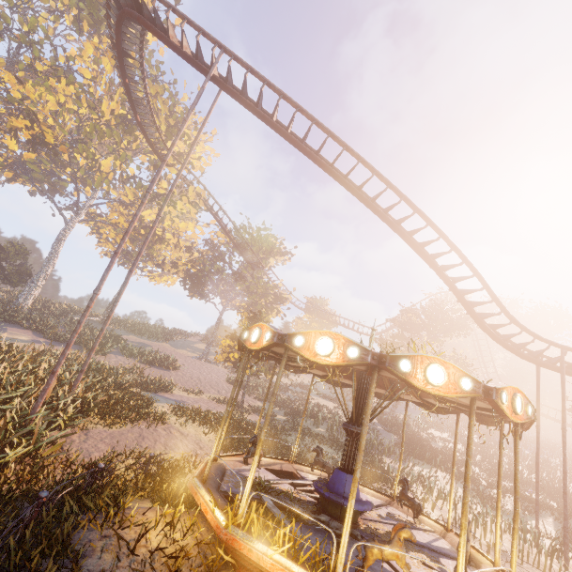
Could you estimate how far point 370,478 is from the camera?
52.5ft

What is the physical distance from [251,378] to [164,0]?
3309cm

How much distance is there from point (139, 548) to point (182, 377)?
76.0 feet

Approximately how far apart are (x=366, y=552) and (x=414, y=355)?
3494 millimetres

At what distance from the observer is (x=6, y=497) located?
603cm

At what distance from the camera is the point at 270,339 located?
669 cm

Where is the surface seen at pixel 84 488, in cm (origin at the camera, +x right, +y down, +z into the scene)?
(-462, 464, 701)

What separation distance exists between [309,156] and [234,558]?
14.6 meters

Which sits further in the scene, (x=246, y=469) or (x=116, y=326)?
(x=116, y=326)

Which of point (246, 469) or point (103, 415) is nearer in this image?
point (246, 469)

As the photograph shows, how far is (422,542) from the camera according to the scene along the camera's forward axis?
777 cm

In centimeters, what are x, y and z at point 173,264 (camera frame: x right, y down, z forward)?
(-1624, -314, 4356)

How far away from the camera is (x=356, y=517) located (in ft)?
25.3

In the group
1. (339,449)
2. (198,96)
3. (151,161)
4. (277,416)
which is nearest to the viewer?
(198,96)

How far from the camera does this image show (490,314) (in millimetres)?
16176

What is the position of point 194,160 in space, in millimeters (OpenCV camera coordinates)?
(-13220, -18323, 43616)

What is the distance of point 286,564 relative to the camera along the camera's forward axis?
15.8 ft

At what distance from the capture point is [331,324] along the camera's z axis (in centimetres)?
5751

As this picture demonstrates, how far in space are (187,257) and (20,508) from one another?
40.8 metres

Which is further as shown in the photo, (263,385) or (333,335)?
(263,385)

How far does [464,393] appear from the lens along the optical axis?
211 inches

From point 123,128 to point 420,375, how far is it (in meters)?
39.0

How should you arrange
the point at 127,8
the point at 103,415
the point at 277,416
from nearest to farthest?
the point at 103,415, the point at 127,8, the point at 277,416
